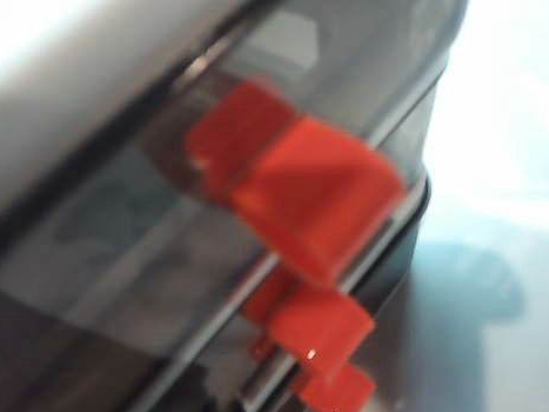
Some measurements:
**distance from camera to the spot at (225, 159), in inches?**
2.5 inches

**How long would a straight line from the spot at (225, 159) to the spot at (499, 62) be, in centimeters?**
21.1 centimeters

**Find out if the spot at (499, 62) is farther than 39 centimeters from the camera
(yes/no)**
No

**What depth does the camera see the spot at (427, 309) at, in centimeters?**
18.3 centimeters

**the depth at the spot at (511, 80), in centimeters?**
23.1 centimeters

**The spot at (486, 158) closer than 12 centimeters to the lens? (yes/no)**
No

